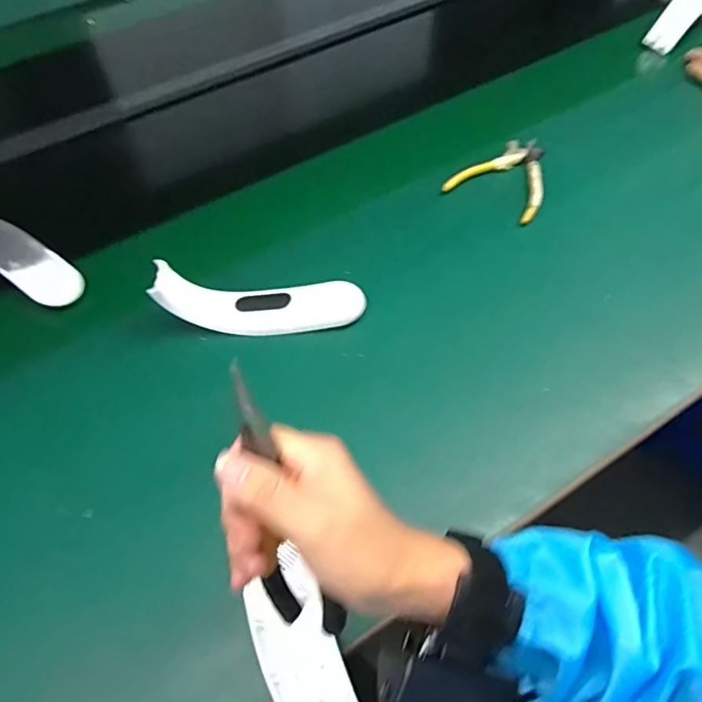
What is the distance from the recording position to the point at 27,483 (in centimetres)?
58.1

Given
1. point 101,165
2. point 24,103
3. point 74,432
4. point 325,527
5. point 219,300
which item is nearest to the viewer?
point 325,527

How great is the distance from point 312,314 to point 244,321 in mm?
68

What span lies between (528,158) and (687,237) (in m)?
0.205

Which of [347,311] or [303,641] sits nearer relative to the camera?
[303,641]

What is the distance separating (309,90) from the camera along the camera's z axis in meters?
1.831

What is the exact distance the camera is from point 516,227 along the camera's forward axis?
614 mm

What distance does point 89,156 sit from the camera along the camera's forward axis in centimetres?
151.6

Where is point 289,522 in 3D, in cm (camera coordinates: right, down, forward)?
(-2.9, 8.0, 23.7)

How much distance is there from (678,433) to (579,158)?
0.668m

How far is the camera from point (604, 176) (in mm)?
655

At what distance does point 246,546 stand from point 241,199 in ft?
1.636

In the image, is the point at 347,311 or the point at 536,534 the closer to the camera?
the point at 536,534

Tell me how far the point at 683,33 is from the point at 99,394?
0.993m

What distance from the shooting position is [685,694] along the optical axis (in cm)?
24.8

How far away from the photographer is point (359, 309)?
533mm

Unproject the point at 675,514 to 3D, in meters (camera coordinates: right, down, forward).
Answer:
(0.652, 0.330, 1.047)

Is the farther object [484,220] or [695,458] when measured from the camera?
[695,458]

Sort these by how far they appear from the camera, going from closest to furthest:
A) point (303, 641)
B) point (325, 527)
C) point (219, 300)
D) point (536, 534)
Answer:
point (325, 527), point (536, 534), point (303, 641), point (219, 300)

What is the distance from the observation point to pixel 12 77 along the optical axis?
111.6 cm

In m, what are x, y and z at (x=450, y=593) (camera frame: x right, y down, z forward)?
(0.049, 0.119, 0.249)

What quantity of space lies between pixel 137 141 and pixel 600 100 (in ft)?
4.373

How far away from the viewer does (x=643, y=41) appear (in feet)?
2.873
